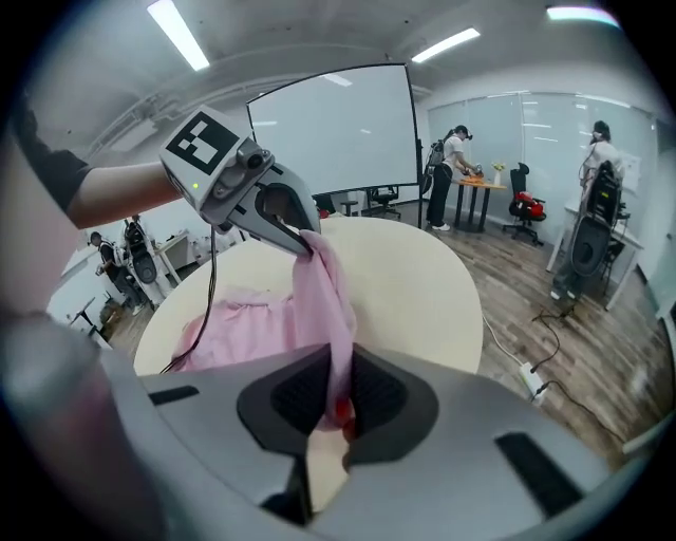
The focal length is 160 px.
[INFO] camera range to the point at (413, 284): 0.309m.
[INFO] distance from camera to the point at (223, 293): 0.382m.
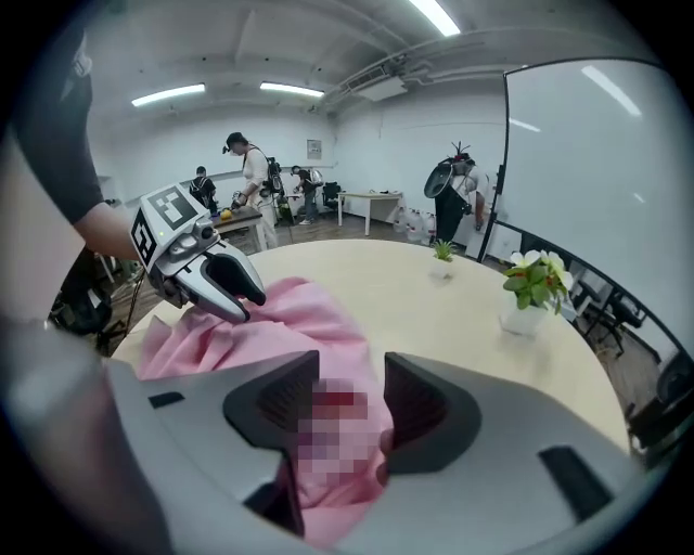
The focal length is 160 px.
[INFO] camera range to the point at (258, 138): 2.946m.
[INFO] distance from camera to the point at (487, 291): 0.321m.
